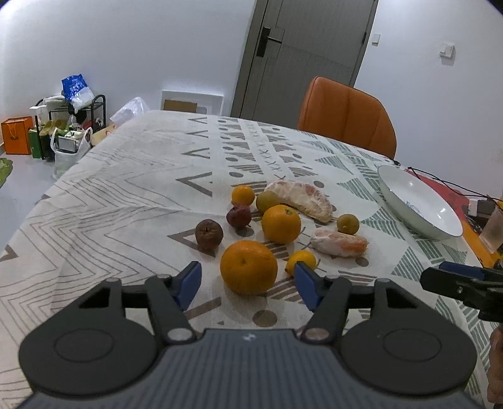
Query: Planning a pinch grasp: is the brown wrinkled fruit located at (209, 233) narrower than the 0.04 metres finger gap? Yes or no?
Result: Yes.
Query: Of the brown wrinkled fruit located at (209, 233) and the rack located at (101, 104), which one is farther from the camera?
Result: The rack.
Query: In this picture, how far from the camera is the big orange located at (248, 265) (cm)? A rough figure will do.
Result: 16 centimetres.
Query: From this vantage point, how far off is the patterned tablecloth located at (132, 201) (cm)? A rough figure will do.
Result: 23 centimetres.
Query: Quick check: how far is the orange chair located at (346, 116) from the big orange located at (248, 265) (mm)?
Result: 854 millimetres.
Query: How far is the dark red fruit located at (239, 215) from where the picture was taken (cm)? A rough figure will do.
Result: 23 centimetres.
